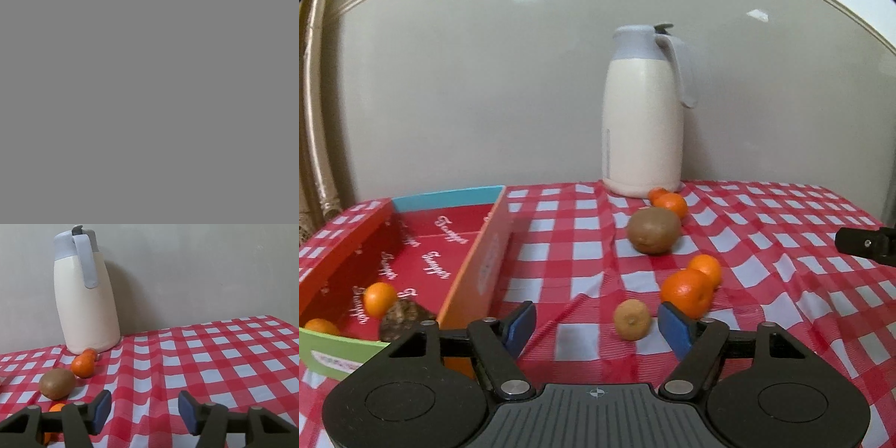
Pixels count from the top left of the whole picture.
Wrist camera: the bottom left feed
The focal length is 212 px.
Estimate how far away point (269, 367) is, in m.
0.30
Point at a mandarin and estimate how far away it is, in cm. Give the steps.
Position in the image: (83, 366)
Edges: (82, 353), (82, 378)
Apparent size = 378 - 353 = 25 px
Actual size: about 4.2 cm
Depth = focal length * actual size / apparent size = 212 * 4.2 / 25 = 35.6 cm
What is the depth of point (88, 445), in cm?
6.3
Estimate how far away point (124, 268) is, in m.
0.51
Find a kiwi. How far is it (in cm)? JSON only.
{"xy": [57, 383], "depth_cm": 28.8}
